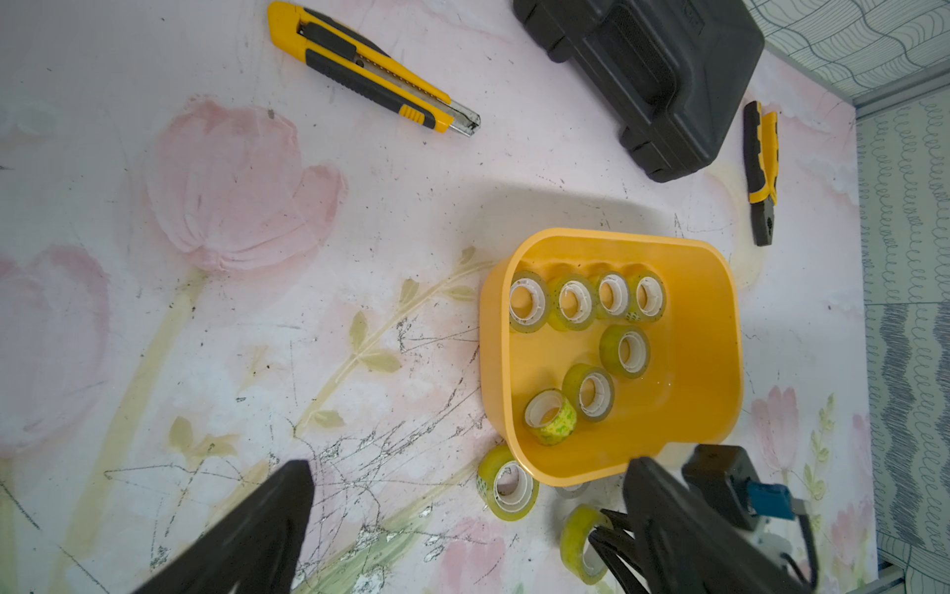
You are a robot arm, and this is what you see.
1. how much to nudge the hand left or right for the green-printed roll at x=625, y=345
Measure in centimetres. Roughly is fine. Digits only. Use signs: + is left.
-15
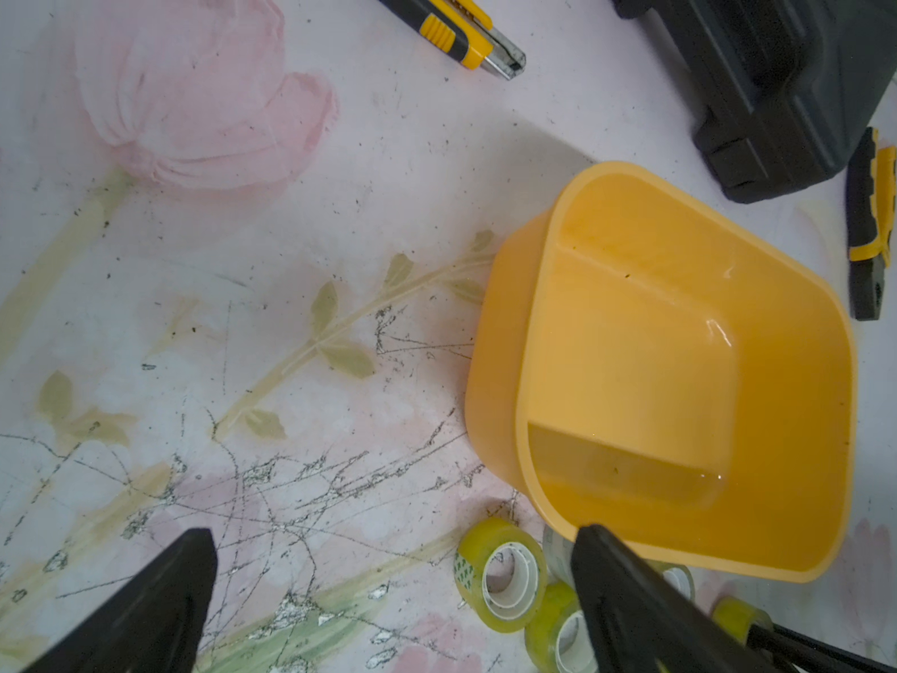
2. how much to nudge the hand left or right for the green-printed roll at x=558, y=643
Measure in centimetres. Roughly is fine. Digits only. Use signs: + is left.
-9
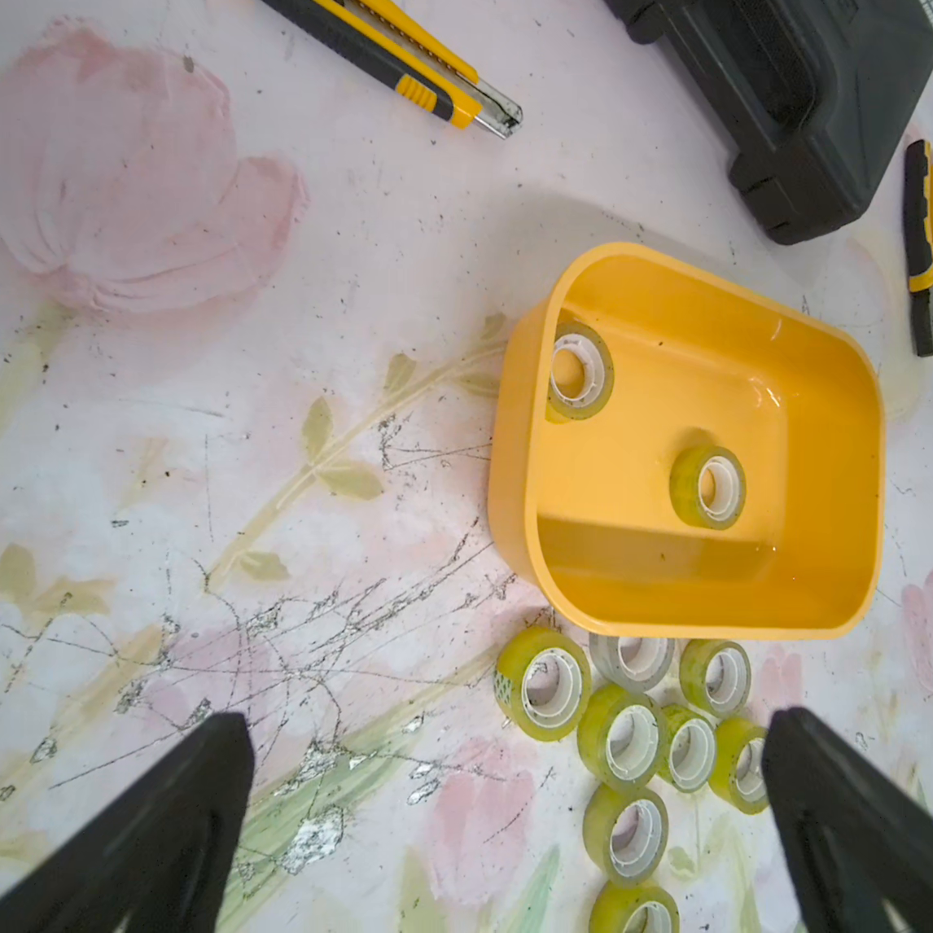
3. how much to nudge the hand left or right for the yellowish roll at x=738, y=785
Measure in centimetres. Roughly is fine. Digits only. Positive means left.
-14
